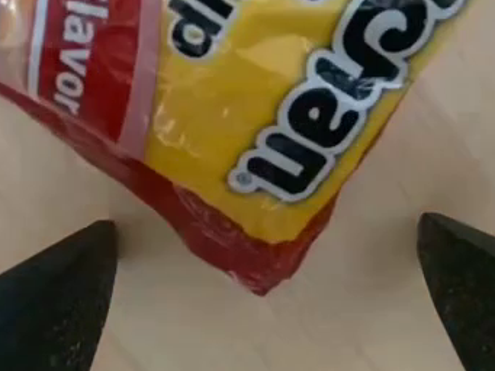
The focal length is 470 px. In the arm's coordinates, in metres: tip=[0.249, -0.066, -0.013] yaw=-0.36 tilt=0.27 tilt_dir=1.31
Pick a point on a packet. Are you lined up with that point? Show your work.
Packet: at (206, 32)
Where the gripper would land: (269, 245)
Gap right in the image ≈ -0.013 m
Gap up in the image ≈ 0.042 m
Image right, in the arm's axes = (cos(yaw), sin(yaw)) = (cos(-0.36), sin(-0.36)) = (0.936, -0.352)
Image up, in the arm's axes = (-sin(yaw), cos(yaw)) = (0.352, 0.936)
Move = gap right × image right + gap up × image up = -0.013 × (0.936, -0.352) + 0.042 × (0.352, 0.936) = (0.003, 0.044) m
Target = tip + move = (0.249, -0.066) + (0.003, 0.044) = (0.252, -0.022) m
Distance to move = √(0.003² + 0.044²) = 0.044 m
Lined up (within 0.02 m)? 0.044 ≥ 0.02, so no
